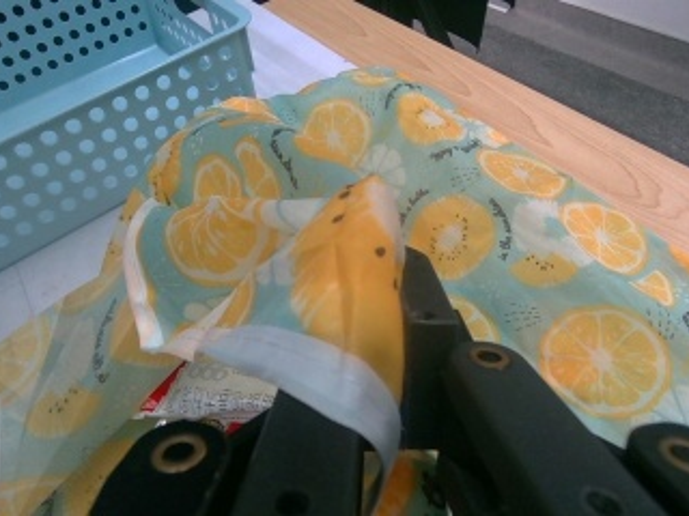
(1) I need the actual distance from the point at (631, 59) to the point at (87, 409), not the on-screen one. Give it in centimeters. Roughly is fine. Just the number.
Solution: 173
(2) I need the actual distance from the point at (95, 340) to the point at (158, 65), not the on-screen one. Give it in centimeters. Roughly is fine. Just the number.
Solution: 17
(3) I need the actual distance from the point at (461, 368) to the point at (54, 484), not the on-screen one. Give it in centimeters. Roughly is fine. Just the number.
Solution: 18
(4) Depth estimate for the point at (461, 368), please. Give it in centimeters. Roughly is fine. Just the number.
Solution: 7
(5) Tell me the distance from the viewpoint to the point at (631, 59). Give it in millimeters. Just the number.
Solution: 1434
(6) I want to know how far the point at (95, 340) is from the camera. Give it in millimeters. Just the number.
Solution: 182
